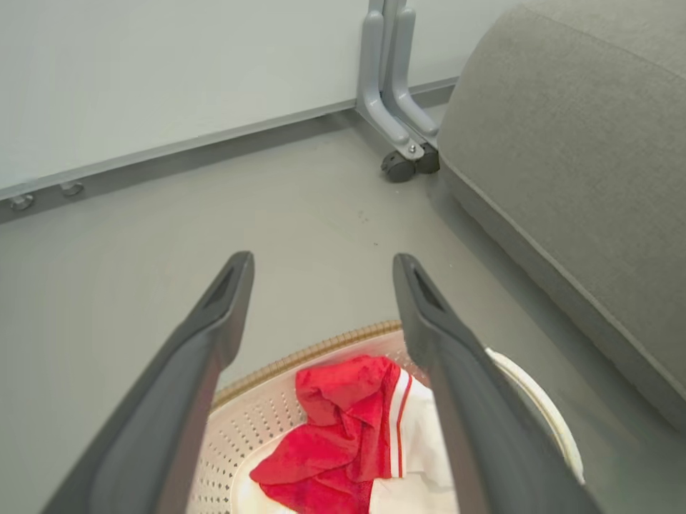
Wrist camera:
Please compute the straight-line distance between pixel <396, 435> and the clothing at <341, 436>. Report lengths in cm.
My estimate is 5.5 cm.
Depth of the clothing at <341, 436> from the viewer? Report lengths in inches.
Maybe 14.1 in.
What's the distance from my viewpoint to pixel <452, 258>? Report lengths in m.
The depth is 0.585 m.
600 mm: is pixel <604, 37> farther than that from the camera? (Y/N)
N.
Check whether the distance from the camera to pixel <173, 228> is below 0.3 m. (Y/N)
N.
